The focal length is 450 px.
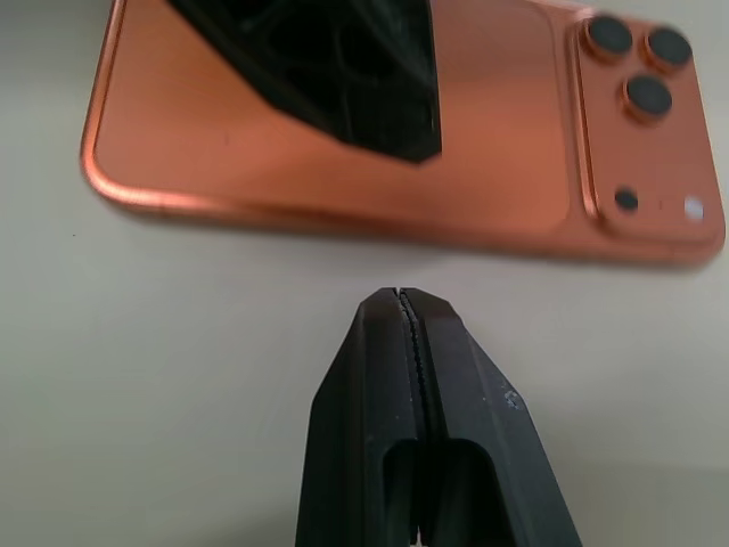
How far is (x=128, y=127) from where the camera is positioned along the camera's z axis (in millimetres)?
101

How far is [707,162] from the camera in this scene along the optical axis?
5.16 inches

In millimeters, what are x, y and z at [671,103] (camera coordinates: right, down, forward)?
(93, -50, 131)

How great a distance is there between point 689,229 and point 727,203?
0.84 inches

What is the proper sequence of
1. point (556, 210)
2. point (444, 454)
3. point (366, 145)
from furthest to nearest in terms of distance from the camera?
point (556, 210), point (366, 145), point (444, 454)

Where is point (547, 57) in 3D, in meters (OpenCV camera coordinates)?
(0.056, -0.064, 0.132)

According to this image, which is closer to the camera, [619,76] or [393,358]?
[393,358]

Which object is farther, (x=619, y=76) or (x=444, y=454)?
(x=619, y=76)

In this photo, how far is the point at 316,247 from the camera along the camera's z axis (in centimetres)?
10.4

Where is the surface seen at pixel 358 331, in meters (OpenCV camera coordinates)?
(0.000, 0.009, 0.073)

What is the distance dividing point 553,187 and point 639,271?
3.4 cm

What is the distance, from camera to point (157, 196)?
10.0 cm

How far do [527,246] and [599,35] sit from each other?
2.85 inches

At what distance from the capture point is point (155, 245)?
101 millimetres

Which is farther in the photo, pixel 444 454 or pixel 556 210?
pixel 556 210

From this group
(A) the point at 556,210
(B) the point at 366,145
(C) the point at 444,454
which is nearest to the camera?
(C) the point at 444,454

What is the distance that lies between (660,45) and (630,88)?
2.3 centimetres

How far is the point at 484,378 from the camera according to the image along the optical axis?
6.4cm

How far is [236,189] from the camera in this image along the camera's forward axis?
0.335 feet

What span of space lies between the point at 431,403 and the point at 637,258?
0.300 ft

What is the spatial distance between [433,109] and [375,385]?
0.050 m

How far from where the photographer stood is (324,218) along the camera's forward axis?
0.104 meters

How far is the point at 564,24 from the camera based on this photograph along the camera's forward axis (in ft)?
0.448
